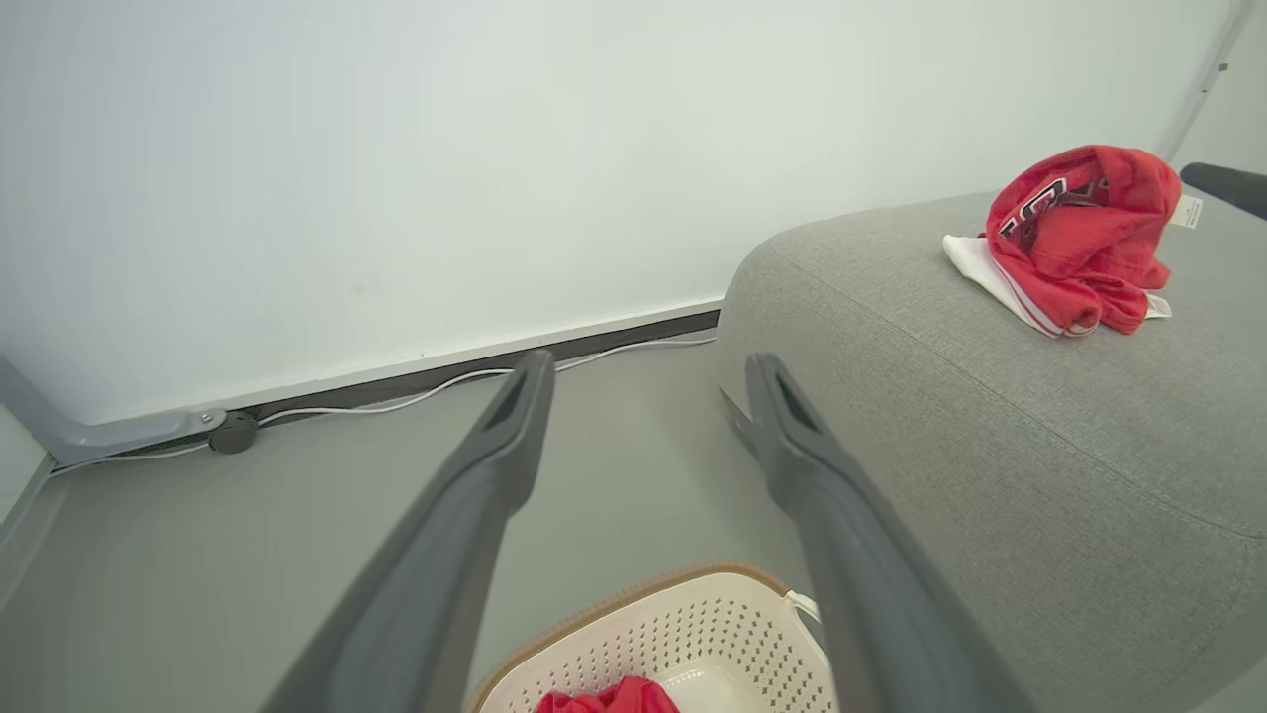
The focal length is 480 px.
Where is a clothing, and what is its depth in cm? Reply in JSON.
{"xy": [1080, 214], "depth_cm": 38.2}
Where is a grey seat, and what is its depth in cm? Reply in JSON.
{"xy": [1062, 454], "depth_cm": 32.8}
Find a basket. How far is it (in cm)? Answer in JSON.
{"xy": [701, 632], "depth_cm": 46.6}
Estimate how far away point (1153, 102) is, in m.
1.163
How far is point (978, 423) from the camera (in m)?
0.370
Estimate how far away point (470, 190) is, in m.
0.654
